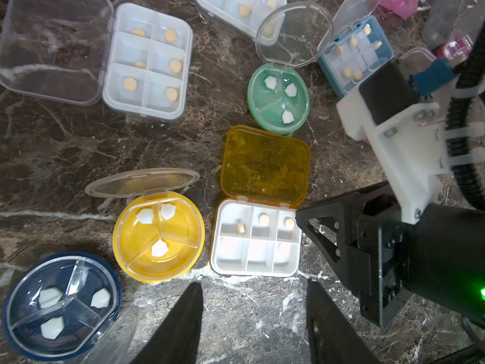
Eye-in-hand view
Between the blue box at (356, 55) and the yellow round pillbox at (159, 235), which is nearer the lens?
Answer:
the yellow round pillbox
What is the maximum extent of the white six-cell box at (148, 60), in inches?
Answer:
3.7 inches
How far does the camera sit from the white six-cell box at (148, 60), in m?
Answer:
0.201 metres
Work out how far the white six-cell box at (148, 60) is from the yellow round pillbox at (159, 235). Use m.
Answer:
0.154 metres
